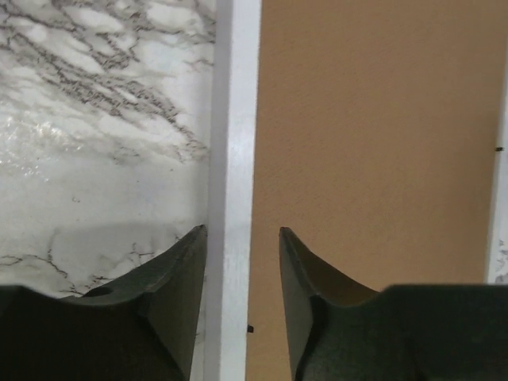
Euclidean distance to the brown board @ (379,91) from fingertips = 171 millimetres
